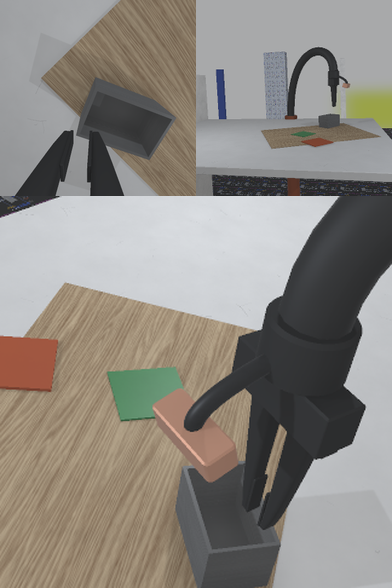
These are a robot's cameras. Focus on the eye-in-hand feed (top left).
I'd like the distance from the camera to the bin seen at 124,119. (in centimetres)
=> Depth: 23.7 cm.
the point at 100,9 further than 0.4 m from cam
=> No.
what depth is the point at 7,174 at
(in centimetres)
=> I'd estimate 27.9 cm.
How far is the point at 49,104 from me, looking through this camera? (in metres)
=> I'd say 0.233 m.
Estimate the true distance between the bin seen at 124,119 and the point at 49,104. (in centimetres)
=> Straight line: 12.9 cm.
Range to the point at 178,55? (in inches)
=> Roughly 8.2 in from the viewpoint.
